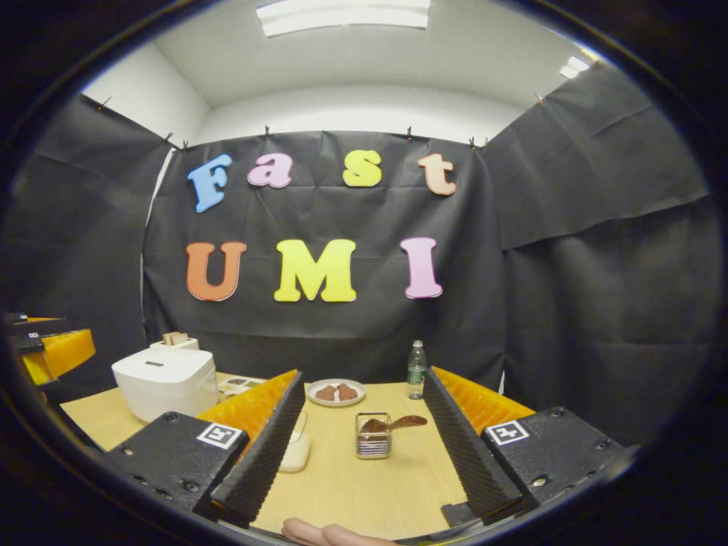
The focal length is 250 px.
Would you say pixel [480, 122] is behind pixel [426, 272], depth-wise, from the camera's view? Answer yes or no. yes
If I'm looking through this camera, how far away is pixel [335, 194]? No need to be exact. about 113 cm
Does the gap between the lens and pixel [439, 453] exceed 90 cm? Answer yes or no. no
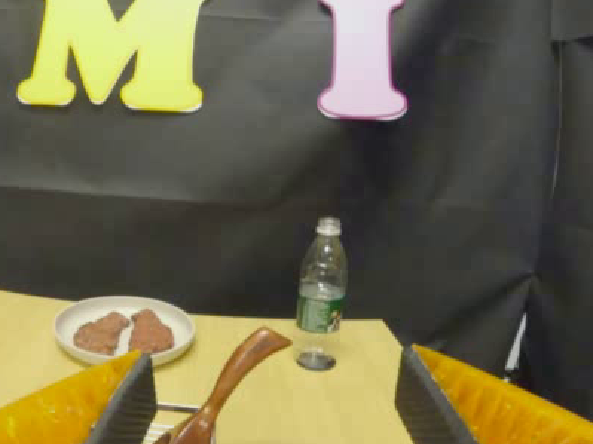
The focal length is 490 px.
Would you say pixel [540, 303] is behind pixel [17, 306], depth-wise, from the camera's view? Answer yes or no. yes
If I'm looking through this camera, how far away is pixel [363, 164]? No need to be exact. about 89 cm
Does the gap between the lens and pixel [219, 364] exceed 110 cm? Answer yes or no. no
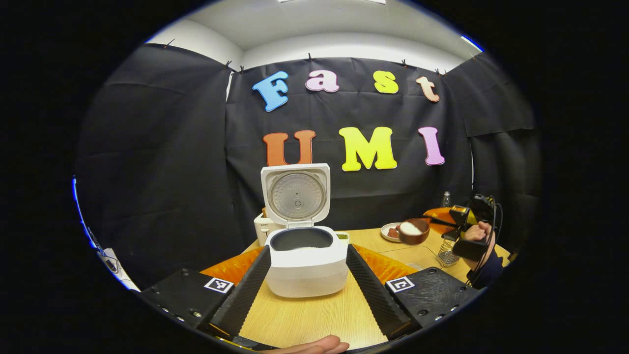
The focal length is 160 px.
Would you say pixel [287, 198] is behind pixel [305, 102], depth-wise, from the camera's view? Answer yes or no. no
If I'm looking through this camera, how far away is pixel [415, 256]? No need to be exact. about 43 cm
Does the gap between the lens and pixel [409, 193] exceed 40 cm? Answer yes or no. yes
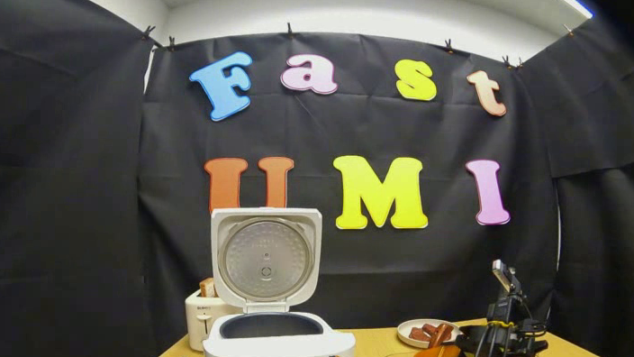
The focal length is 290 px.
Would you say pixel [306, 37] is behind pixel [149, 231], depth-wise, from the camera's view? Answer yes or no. yes
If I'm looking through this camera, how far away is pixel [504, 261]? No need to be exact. about 89 cm
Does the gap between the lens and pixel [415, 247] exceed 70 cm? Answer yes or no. yes
